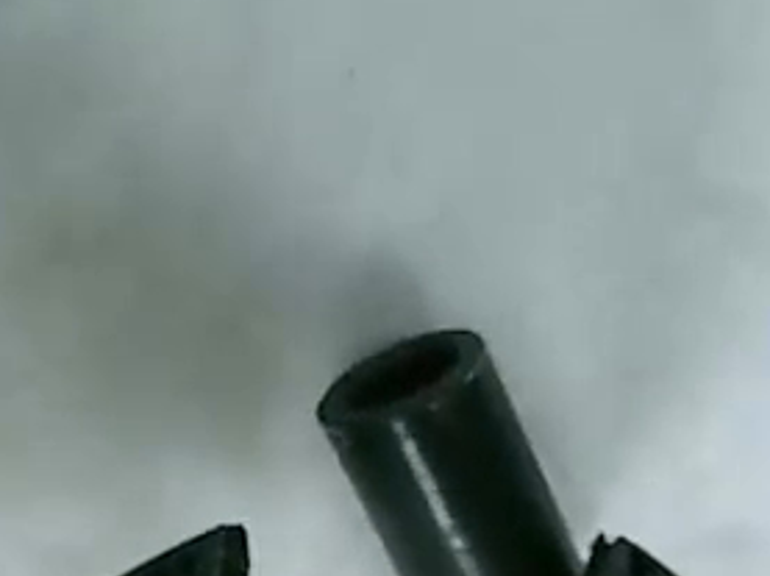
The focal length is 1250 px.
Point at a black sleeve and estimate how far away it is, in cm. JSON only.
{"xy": [446, 496], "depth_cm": 11.3}
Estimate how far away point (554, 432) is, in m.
0.130
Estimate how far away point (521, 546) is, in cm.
11.6
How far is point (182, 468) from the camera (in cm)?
12.6
